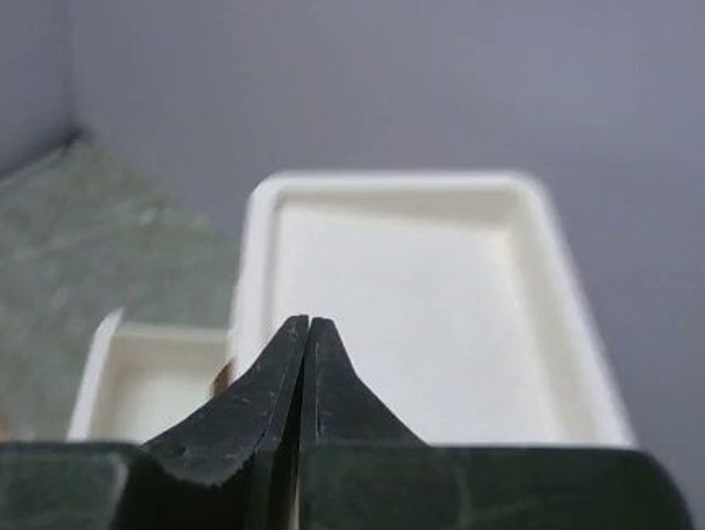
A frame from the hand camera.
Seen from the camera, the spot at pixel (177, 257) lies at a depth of 69 centimetres.
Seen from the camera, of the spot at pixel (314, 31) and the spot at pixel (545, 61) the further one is the spot at pixel (314, 31).
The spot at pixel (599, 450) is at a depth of 3 centimetres.
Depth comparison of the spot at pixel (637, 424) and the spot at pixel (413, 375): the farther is the spot at pixel (637, 424).
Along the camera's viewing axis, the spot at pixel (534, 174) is 47 centimetres out.
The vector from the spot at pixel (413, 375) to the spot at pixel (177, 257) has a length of 40 centimetres.
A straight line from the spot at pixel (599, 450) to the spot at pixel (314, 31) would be 51 centimetres long.
